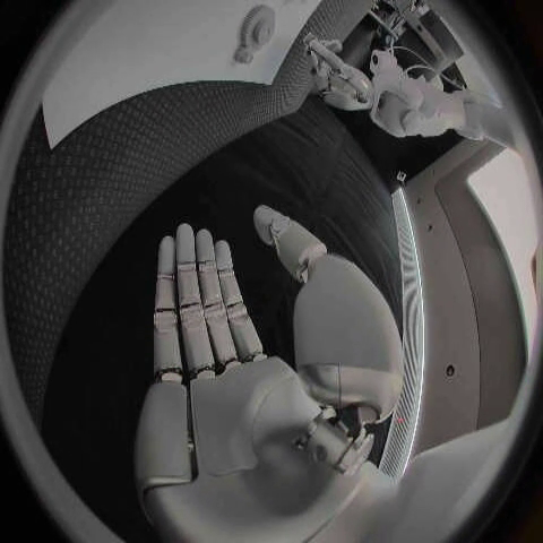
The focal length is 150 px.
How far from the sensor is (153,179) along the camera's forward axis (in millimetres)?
176

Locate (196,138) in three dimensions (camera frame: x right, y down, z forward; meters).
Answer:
(-0.121, -0.181, 0.207)

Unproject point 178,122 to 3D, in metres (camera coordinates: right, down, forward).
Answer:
(-0.122, -0.163, 0.151)

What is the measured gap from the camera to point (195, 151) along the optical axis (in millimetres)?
227

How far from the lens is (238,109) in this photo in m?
0.245

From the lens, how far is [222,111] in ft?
0.698

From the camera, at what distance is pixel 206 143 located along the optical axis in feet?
0.792

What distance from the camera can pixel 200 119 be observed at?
184 mm

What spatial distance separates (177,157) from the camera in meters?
0.197

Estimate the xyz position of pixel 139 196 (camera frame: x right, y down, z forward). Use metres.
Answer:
(-0.187, -0.088, 0.168)

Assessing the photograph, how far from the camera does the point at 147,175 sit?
0.527 feet

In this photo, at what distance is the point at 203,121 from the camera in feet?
0.629
